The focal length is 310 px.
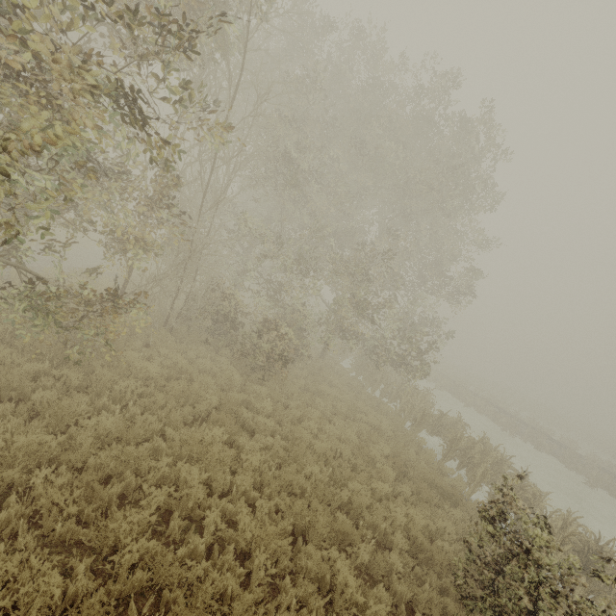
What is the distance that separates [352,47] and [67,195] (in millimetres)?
15788

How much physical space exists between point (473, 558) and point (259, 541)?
4000mm

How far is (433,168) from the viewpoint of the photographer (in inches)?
505

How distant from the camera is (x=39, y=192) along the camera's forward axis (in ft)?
12.2

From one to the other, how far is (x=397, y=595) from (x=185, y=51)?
9216 mm

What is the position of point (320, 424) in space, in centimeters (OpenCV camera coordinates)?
(43, 414, 1089)

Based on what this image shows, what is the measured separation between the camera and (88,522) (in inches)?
185

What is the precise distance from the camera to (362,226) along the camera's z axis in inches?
695

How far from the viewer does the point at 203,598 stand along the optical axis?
4.14m

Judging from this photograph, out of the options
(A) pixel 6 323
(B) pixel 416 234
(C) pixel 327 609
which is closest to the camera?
(C) pixel 327 609

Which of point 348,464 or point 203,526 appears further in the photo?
point 348,464

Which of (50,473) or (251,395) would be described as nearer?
(50,473)

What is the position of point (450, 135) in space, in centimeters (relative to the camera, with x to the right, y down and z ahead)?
(608, -735, 1310)

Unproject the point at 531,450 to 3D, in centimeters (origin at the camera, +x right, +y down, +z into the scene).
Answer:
(1900, 1214, 2616)

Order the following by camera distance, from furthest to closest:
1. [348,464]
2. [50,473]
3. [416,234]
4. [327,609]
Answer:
[416,234], [348,464], [327,609], [50,473]

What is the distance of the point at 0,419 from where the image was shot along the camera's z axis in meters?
5.53

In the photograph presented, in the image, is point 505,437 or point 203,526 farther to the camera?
point 505,437

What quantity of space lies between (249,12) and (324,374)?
1336cm

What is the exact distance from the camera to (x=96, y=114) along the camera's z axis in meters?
3.04

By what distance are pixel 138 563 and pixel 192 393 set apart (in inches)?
172

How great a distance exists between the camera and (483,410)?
92.2ft

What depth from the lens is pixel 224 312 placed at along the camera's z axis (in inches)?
506

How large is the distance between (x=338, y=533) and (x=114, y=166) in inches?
364
